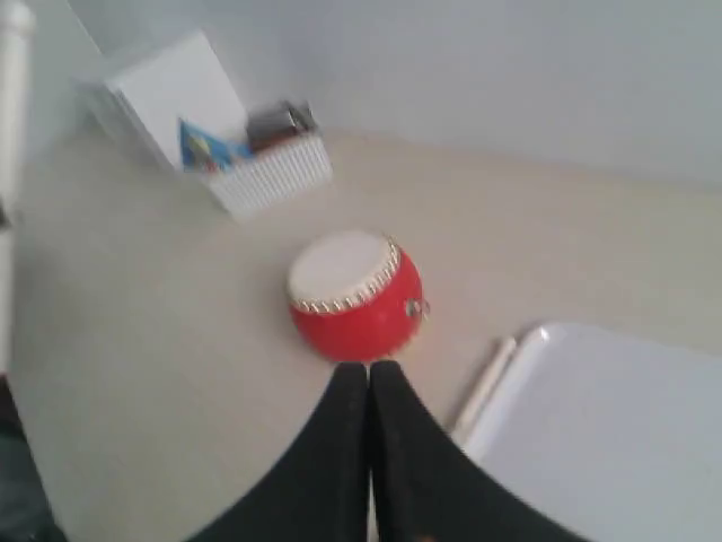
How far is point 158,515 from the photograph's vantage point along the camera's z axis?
1.678ft

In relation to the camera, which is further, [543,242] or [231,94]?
[231,94]

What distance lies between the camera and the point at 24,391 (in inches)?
29.40

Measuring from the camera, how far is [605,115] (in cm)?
61.7

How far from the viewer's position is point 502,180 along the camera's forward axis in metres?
0.744

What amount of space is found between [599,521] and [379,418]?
14.38 inches

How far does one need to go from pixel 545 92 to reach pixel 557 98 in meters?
0.017

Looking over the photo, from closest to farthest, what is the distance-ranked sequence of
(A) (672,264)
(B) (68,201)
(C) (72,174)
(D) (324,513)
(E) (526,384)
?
1. (D) (324,513)
2. (E) (526,384)
3. (A) (672,264)
4. (B) (68,201)
5. (C) (72,174)

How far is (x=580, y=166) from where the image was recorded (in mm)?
696

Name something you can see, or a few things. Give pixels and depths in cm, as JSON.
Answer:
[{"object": "white basket", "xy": [243, 153], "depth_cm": 89.0}, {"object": "drum", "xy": [355, 296], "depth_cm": 50.8}]

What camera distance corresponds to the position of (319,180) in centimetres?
93.6

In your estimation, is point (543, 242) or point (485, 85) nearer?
point (543, 242)

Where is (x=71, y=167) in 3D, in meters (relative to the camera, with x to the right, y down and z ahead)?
(-0.754, -0.215, 1.470)

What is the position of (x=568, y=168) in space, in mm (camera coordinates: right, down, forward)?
(265, -103, 710)

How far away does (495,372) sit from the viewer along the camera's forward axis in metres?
0.501

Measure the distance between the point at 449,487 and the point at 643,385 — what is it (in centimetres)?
43.9

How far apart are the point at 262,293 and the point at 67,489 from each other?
0.299m

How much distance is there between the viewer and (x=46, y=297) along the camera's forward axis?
93.9 cm
